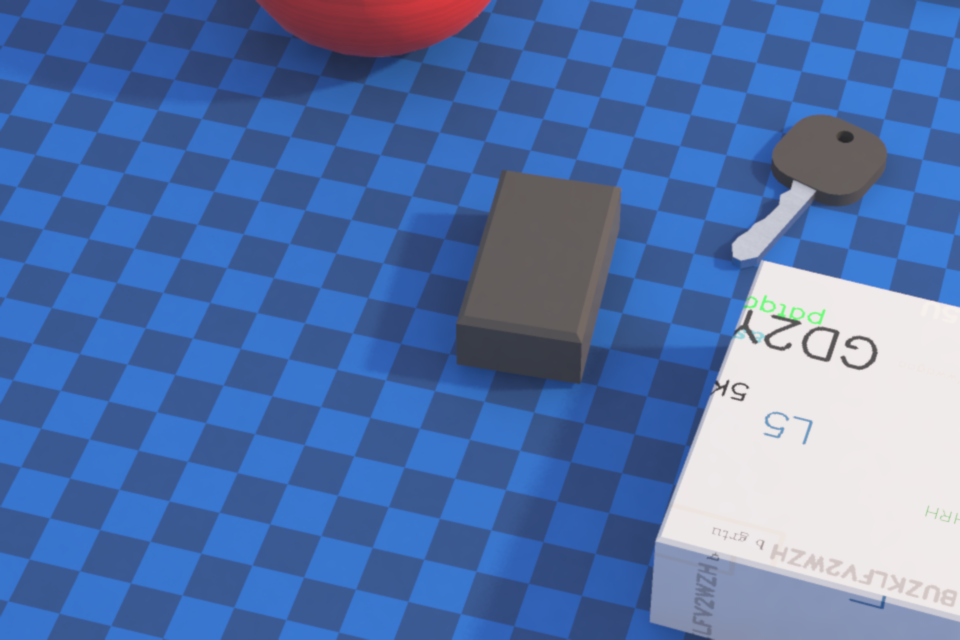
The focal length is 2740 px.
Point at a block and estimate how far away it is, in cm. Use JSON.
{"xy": [539, 277], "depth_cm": 56.8}
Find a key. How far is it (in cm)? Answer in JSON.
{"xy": [814, 177], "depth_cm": 60.5}
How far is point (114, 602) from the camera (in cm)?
53.1
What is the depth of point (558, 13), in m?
0.648
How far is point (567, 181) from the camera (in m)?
0.588
